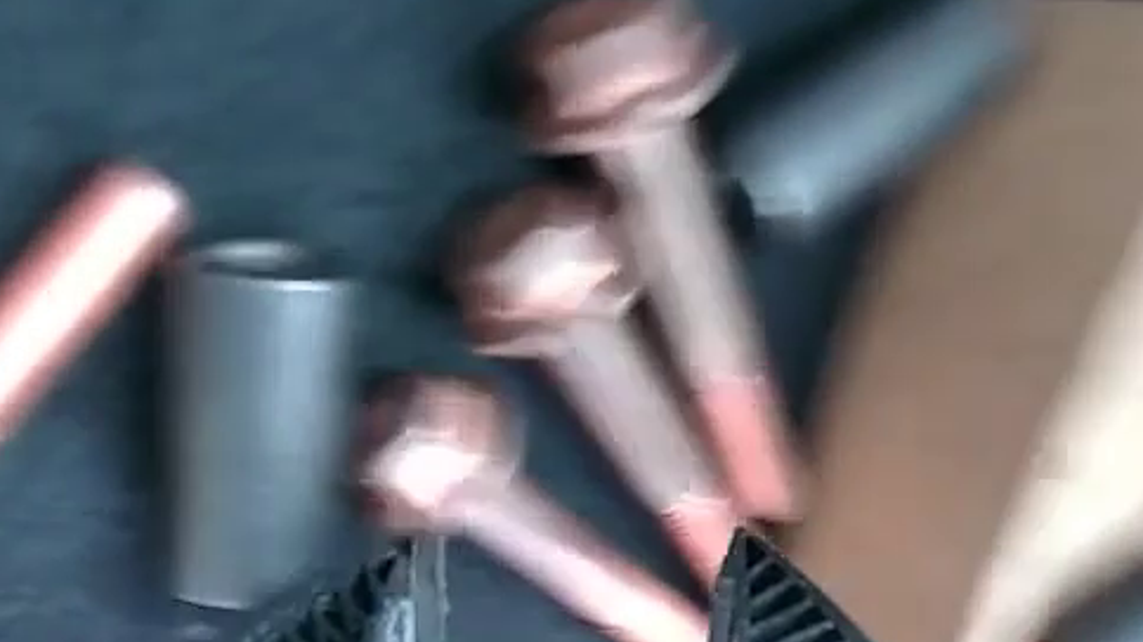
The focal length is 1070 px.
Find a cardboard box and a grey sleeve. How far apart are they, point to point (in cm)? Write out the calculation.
Cardboard box: at (964, 371), depth ~ 16.7 cm
Grey sleeve: at (256, 418), depth ~ 14.1 cm
Difference across the image ~ 10.4 cm
Depth difference = 16.7 - 14.1 = 2.6 cm
Total distance = sqrt(difference across the image**2 + depth difference**2) = sqrt(10.4**2 + 2.6**2) = 10.7 cm
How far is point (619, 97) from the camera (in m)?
0.140
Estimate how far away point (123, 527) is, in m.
0.154
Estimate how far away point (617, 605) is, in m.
0.184
